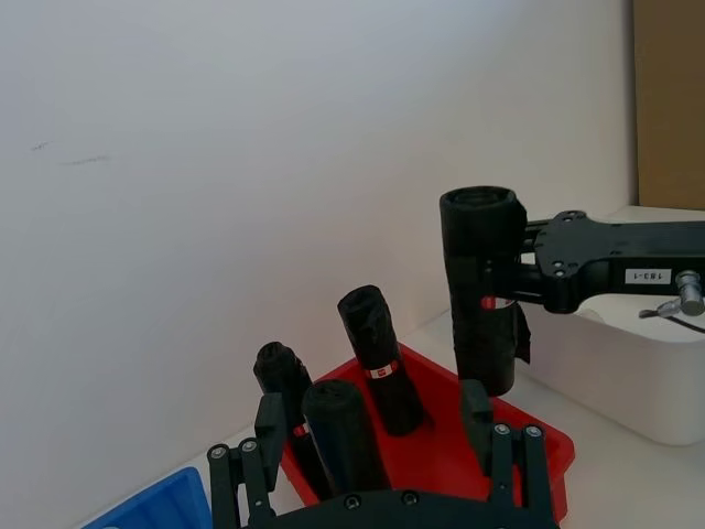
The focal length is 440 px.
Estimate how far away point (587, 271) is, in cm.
23.9
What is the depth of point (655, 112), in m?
0.751
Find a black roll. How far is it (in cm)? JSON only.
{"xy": [364, 309], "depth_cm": 38.6}
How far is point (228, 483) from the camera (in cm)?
14.5
